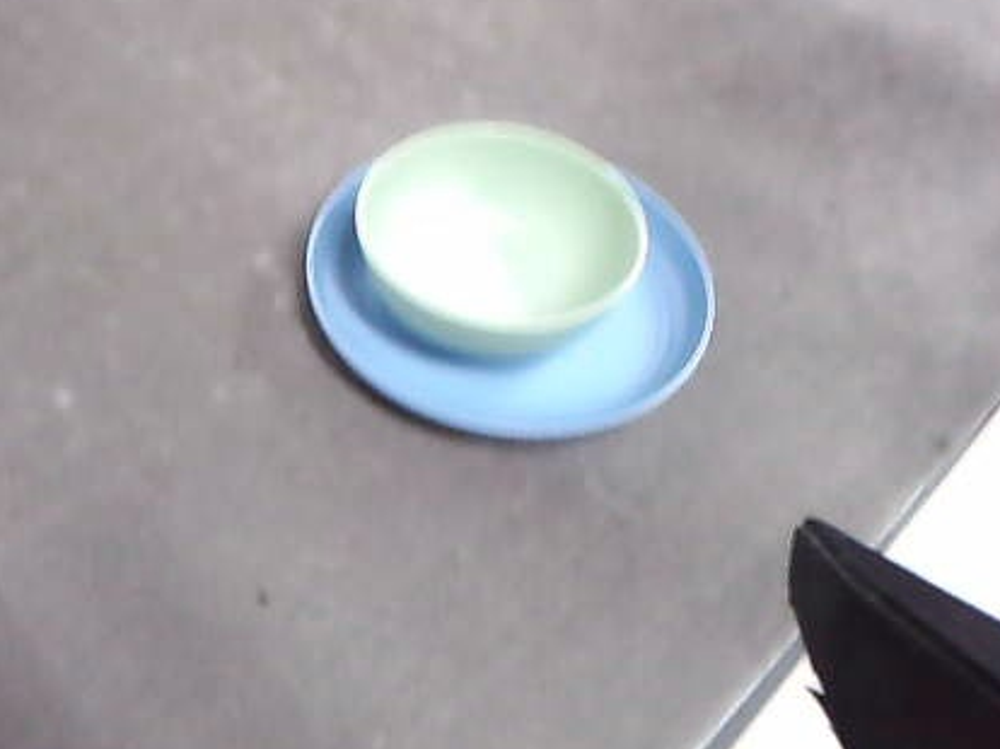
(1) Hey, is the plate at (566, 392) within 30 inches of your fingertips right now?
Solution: Yes
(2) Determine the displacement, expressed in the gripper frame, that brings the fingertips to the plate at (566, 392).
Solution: Right by 3.2 inches, down by 5.9 inches, forward by 14.1 inches
